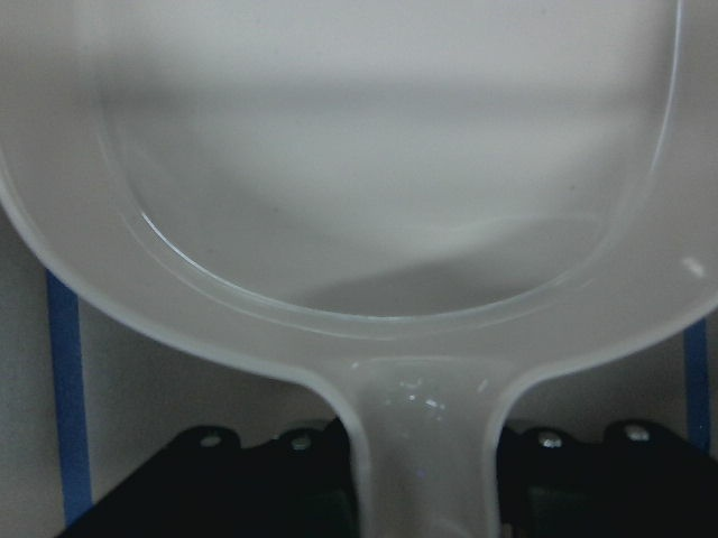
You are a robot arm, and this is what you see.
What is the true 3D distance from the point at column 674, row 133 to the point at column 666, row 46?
Somewhere around 3.0cm.
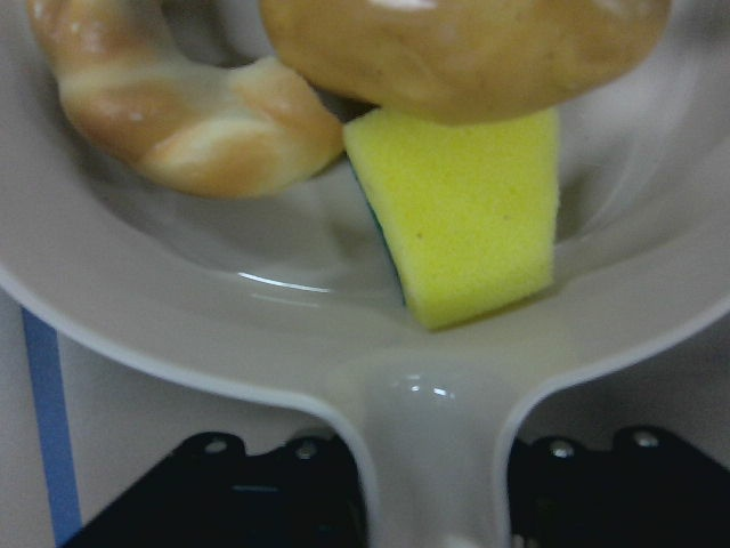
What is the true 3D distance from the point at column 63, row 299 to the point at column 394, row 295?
Somewhere around 9.0cm.
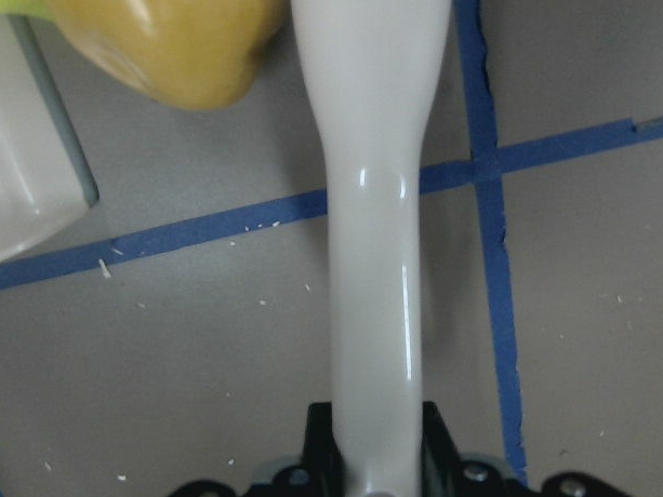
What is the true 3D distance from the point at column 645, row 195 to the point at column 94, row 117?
Somewhere around 20.2cm.
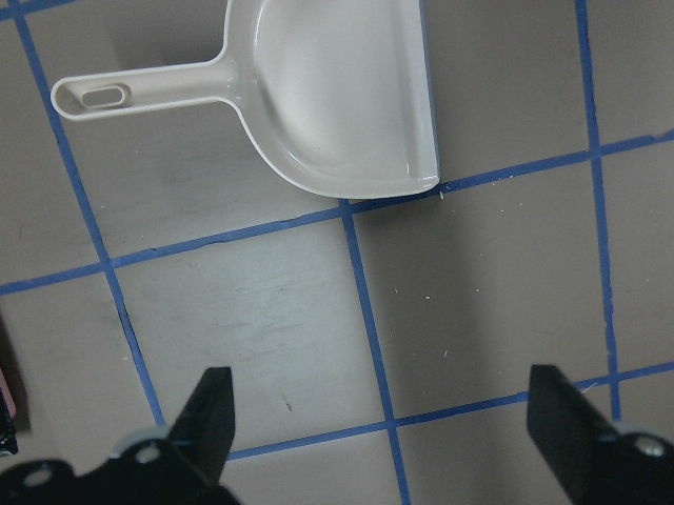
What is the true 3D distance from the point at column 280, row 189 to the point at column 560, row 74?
Somewhere around 27.4cm.
